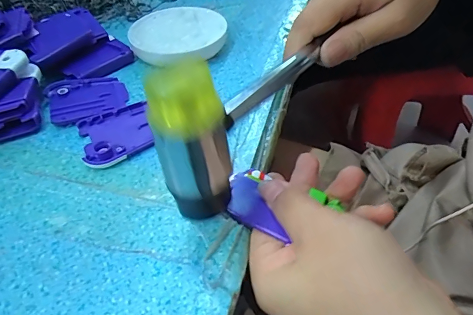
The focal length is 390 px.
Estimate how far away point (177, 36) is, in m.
0.362
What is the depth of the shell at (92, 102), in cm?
31.5
